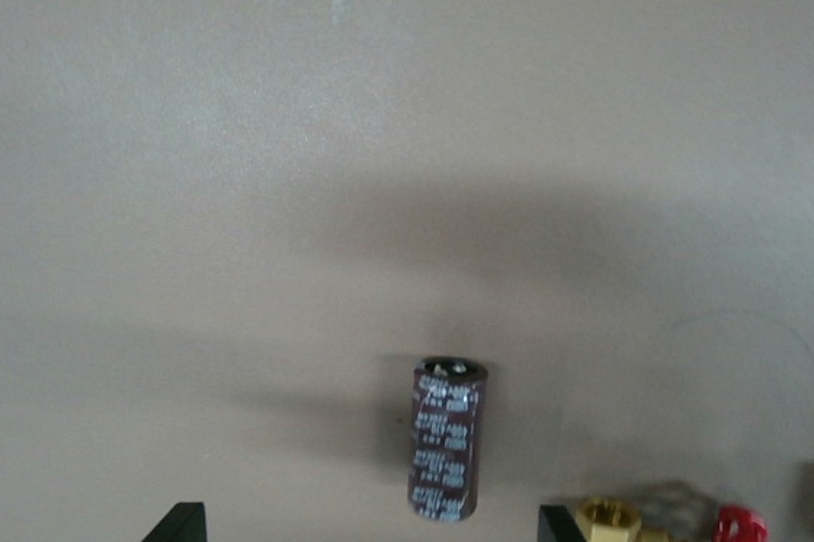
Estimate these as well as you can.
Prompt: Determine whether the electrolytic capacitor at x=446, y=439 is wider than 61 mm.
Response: no

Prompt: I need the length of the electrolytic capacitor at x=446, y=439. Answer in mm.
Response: I'd put the electrolytic capacitor at x=446, y=439 at 66 mm.

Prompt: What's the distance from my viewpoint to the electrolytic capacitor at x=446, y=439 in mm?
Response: The electrolytic capacitor at x=446, y=439 sits about 220 mm away.

